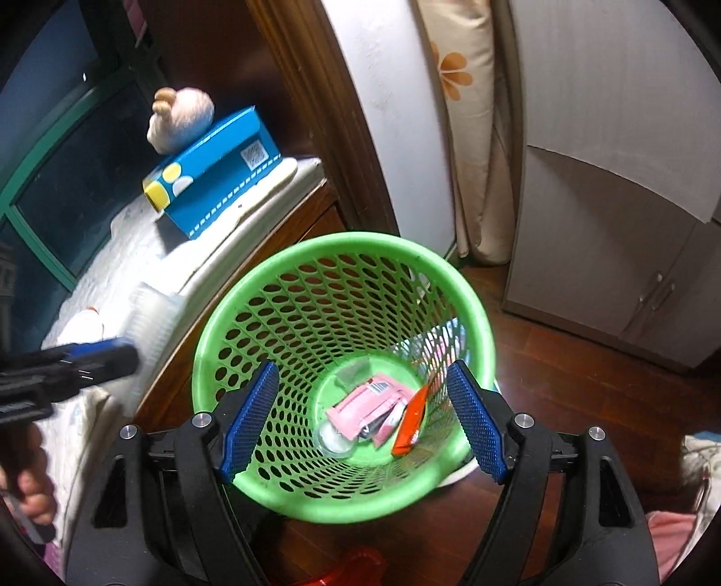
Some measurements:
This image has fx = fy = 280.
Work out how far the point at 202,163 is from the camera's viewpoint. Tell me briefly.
It's about 23.8 cm away.

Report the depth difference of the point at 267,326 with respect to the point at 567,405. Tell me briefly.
Around -19.3 cm, I think.

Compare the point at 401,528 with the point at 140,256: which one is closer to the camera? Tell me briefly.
The point at 140,256, by the look of it.

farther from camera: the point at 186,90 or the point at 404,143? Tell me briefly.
The point at 404,143.

